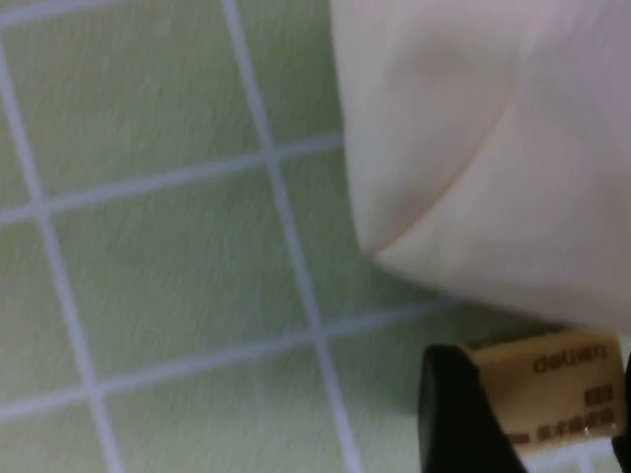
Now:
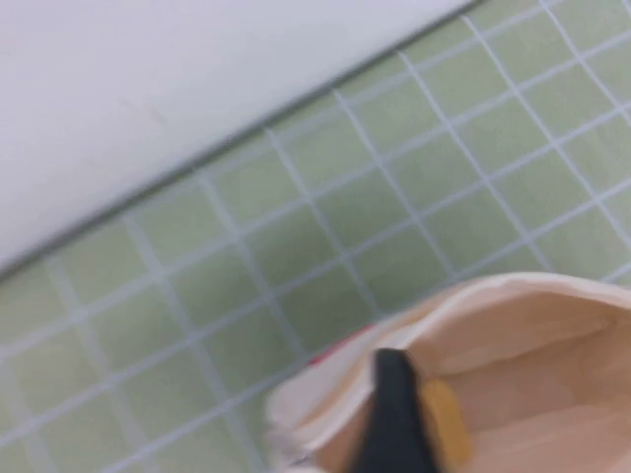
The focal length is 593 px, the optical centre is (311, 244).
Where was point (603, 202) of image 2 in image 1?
out of view
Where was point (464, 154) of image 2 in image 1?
out of view
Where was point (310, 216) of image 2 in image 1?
out of view
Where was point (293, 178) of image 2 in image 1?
out of view
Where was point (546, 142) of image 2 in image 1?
out of view
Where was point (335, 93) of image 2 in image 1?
out of view
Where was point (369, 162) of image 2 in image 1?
out of view
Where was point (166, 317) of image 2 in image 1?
out of view
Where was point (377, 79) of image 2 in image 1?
out of view
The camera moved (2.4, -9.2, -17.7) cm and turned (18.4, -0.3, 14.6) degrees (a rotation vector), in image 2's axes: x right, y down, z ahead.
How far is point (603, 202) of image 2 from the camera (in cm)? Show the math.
In image 1: out of view, so can't triangulate
Estimated depth ~ 38.0 cm
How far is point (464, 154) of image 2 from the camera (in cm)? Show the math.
In image 1: out of view, so can't triangulate
Estimated depth ~ 39.0 cm
